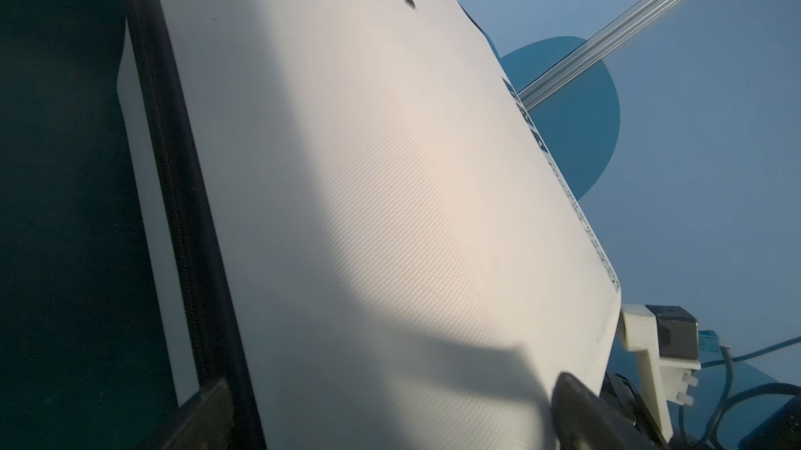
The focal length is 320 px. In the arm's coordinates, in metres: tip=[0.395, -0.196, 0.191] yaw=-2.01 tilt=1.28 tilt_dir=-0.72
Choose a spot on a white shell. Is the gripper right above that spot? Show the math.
White shell: at (360, 186)
Spot straight below the gripper: (390, 376)
Error right in the image ≈ -0.029 m
Error up in the image ≈ 0.040 m
Image right, in the arm's axes = (cos(yaw), sin(yaw)) = (cos(-2.01), sin(-2.01)) = (-0.425, -0.905)
Image up, in the arm's axes = (-sin(yaw), cos(yaw)) = (0.905, -0.425)
Move = error right × image right + error up × image up = -0.029 × (-0.425, -0.905) + 0.040 × (0.905, -0.425) = (0.049, 0.009) m
New position = tip + move = (0.395, -0.196) + (0.049, 0.009) = (0.444, -0.187) m
Distance to move = √(0.049² + 0.009²) = 0.050 m
Lined up (within 0.02 m)? 0.050 ≥ 0.02, so no
